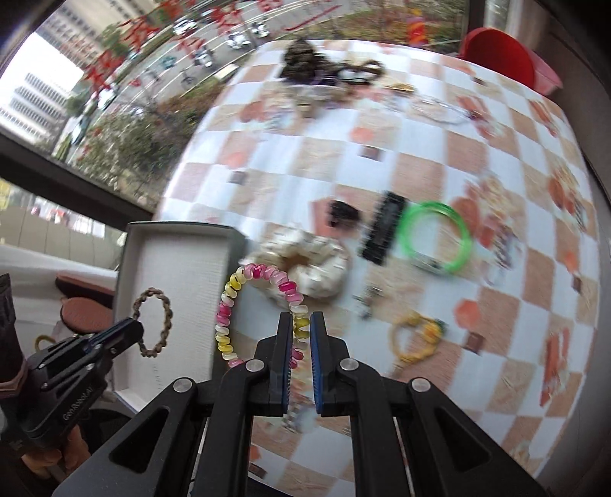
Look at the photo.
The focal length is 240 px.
Question: Is it more than 18 cm from the camera to the checkered tablecloth at <420, 161>? True or false?
Answer: True

Question: Is it more than 41 cm from the camera to the cream dotted scrunchie at <320, 263>? True or false?
Answer: False

Question: Is it more than 20 cm from the camera to the tray at <183, 267>? True or false?
Answer: True

Question: Is it more than 60 cm from the camera to the black barrette at <386, 227>? True or false?
Answer: False

Question: Is it more than 40 cm from the camera to point <285, 168>? True or false?
Answer: False

Question: Is it more than 40 cm from the camera to point <440, 379>? True or false?
Answer: False

Question: point <176, 215> further than 40 cm from cam
True or false?
Answer: False

